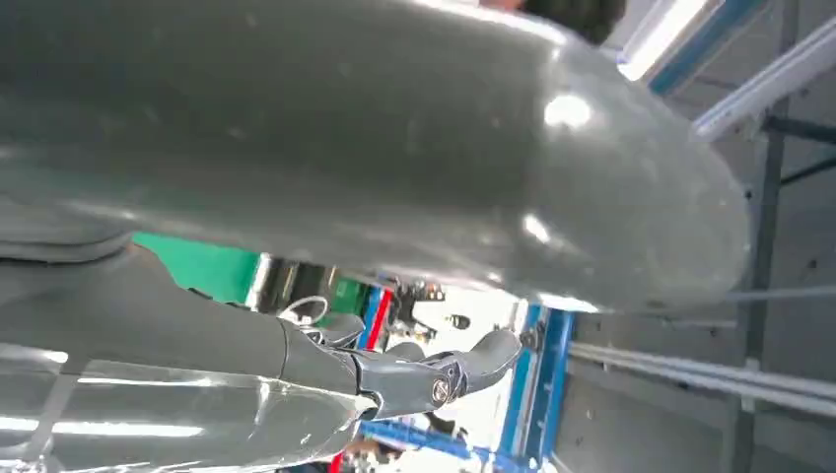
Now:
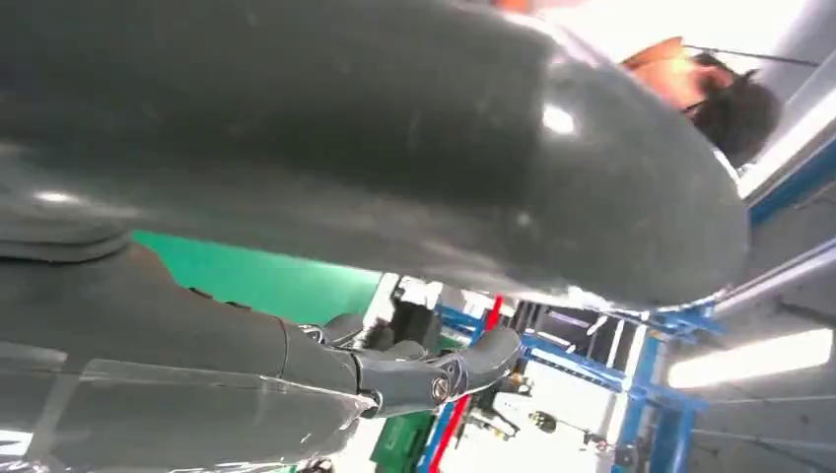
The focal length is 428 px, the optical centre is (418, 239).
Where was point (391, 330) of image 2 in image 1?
hidden
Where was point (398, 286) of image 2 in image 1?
hidden
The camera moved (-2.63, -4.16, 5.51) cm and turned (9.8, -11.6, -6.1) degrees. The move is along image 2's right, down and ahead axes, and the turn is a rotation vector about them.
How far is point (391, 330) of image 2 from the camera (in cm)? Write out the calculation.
Same point in image 1: hidden, so can't triangulate
Depth by eye ~ 101.8 cm
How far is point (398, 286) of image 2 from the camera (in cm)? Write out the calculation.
Same point in image 1: hidden, so can't triangulate
Depth by eye ~ 105.8 cm
